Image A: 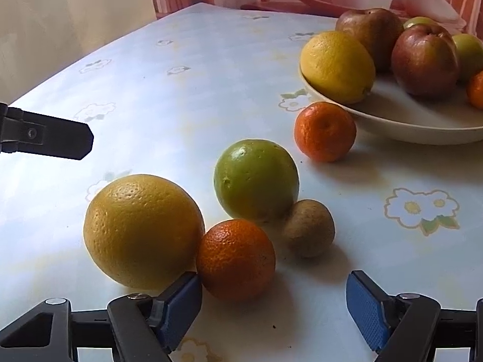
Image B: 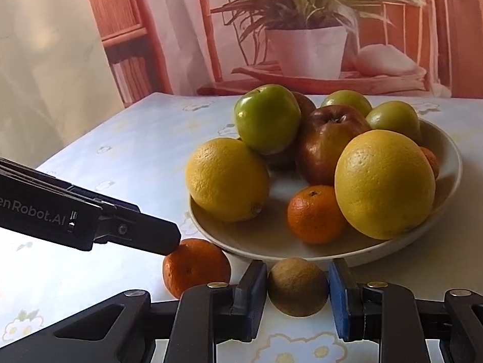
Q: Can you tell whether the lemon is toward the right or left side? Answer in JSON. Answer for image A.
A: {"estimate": "right"}
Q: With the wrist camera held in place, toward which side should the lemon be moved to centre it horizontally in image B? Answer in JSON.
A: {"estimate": "left"}
